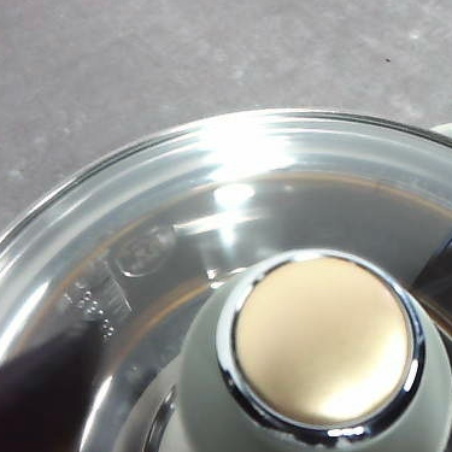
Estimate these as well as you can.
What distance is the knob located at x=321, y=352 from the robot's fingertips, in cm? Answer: That's about 1.8 centimetres.
